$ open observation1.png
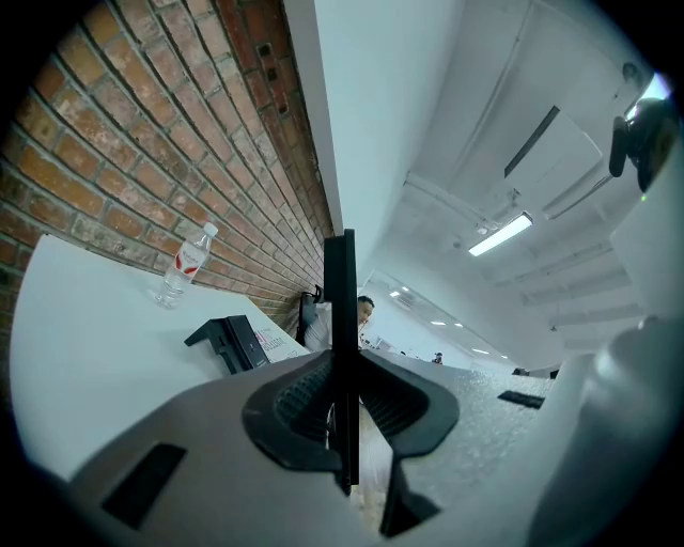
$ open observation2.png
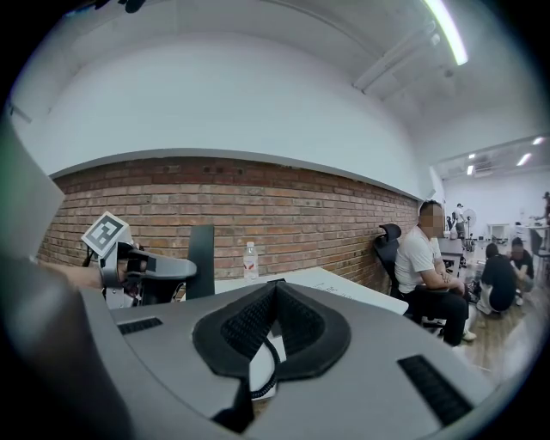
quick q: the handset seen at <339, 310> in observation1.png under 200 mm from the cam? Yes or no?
yes
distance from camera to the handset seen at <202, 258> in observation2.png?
Maybe 202 mm.
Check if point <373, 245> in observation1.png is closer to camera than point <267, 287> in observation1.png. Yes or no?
no
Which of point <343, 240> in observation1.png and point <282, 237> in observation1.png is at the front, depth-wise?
Point <343, 240> in observation1.png is nearer.
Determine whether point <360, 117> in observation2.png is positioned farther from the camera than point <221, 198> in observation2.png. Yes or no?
yes
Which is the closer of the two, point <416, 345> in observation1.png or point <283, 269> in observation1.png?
I'd say point <283, 269> in observation1.png.
